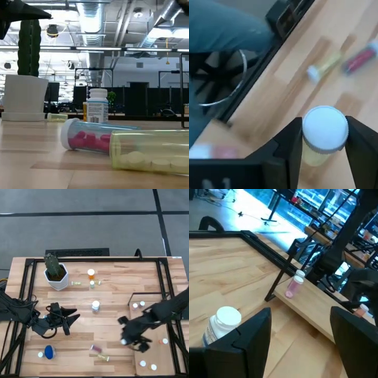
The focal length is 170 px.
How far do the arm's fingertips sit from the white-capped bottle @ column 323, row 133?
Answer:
1.7 centimeters
